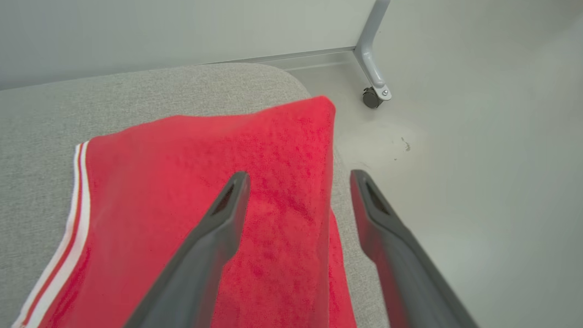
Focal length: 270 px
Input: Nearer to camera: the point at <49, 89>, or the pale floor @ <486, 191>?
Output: Closer: the point at <49, 89>
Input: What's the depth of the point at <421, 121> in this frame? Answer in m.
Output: Looks like 0.723 m.
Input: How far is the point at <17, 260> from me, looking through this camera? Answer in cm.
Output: 19.9 cm, roughly.
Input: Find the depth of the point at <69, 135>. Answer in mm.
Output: It's roughly 253 mm from the lens.
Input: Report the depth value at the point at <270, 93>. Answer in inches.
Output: I'd say 13.0 in.
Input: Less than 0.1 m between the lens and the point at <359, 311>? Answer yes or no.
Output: No
